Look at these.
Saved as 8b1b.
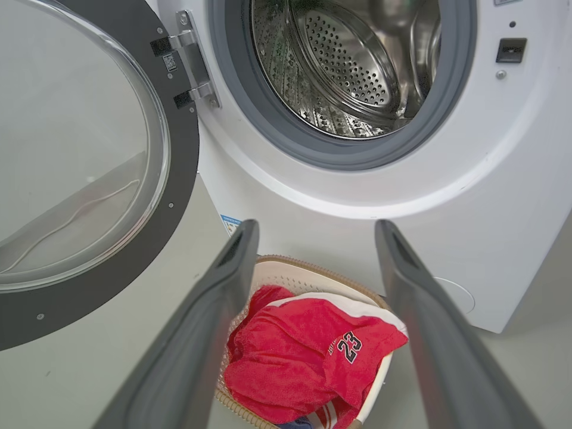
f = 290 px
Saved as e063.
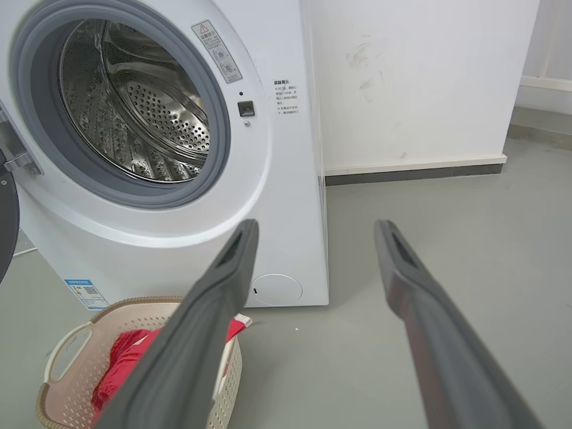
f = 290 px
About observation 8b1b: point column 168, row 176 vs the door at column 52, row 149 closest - the door at column 52, row 149
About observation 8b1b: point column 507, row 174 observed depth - 30.4 centimetres
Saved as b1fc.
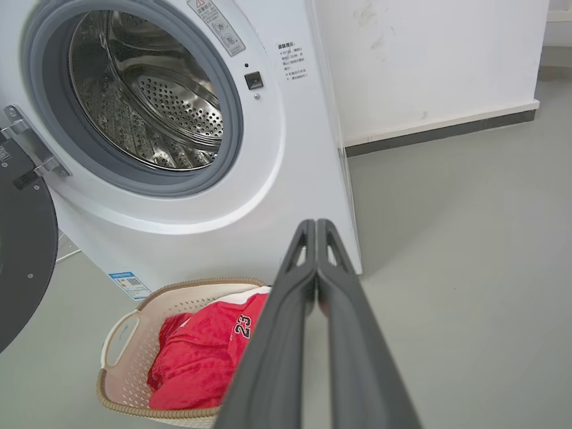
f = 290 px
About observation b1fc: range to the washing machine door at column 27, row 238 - 51.8 centimetres
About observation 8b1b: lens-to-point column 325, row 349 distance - 45.4 centimetres
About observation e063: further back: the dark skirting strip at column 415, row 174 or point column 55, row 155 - the dark skirting strip at column 415, row 174
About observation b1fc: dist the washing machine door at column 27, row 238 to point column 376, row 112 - 97.2 centimetres
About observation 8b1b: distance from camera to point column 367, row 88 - 71.3 centimetres
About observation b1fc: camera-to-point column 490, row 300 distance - 55.7 centimetres
